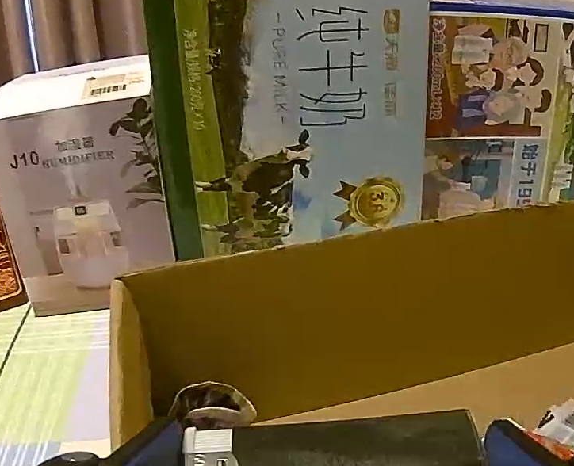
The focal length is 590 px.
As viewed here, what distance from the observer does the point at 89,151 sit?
0.420 m

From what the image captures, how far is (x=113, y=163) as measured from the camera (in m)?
0.428

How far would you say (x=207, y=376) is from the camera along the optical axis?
1.109 ft

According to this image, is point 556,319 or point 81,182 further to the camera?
point 81,182

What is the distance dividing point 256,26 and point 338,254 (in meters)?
0.178

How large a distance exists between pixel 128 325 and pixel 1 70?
1.226 m

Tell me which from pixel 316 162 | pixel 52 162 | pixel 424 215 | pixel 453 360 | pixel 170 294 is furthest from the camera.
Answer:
pixel 424 215

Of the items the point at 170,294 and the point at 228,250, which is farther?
the point at 228,250

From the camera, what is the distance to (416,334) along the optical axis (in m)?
0.365

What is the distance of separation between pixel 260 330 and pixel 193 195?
157 millimetres

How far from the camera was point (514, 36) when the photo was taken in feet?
1.494

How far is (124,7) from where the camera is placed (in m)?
1.234

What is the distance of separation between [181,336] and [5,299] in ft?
0.842

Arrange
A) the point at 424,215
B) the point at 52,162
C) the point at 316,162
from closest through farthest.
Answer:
the point at 52,162
the point at 316,162
the point at 424,215

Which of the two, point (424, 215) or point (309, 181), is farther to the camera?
point (424, 215)

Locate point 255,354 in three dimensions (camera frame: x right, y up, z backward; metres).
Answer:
(-0.019, -0.070, -0.339)

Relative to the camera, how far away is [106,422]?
14.94 inches

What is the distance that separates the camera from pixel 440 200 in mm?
530

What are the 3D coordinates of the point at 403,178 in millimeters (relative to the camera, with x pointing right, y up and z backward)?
(94, 45, -471)

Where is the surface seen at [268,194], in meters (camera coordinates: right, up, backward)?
(-0.015, 0.030, -0.461)

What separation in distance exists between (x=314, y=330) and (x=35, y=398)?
22.2cm

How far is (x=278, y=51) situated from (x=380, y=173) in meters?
0.131

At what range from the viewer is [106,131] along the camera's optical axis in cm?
41.5
